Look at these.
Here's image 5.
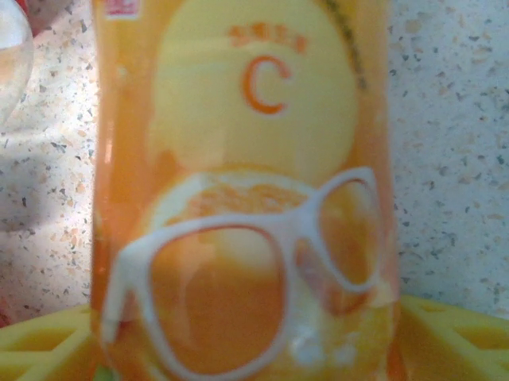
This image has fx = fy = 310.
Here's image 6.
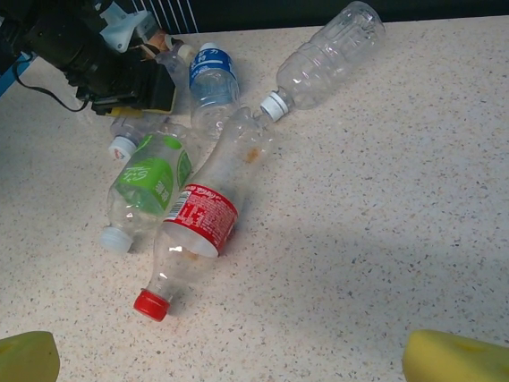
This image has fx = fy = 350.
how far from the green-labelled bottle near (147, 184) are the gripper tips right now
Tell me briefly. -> 296 mm away.
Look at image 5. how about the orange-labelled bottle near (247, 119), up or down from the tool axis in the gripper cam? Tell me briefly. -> In the picture, up.
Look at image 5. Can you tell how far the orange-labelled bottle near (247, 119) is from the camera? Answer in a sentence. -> It's about 57 mm away.
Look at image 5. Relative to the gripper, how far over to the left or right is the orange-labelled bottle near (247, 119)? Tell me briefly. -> About 3 mm left.
